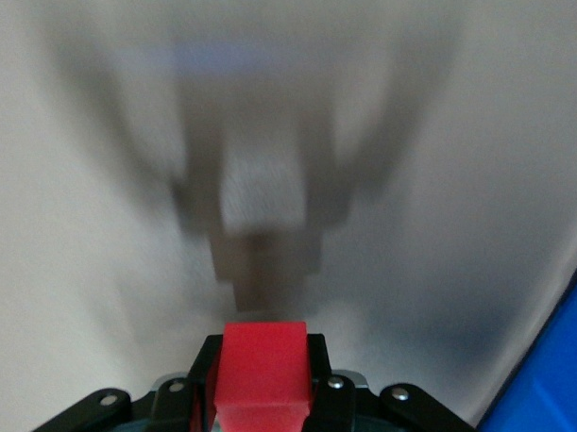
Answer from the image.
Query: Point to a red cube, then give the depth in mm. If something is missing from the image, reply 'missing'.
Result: column 264, row 379, 139 millimeters
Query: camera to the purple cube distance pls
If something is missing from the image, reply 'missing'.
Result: missing
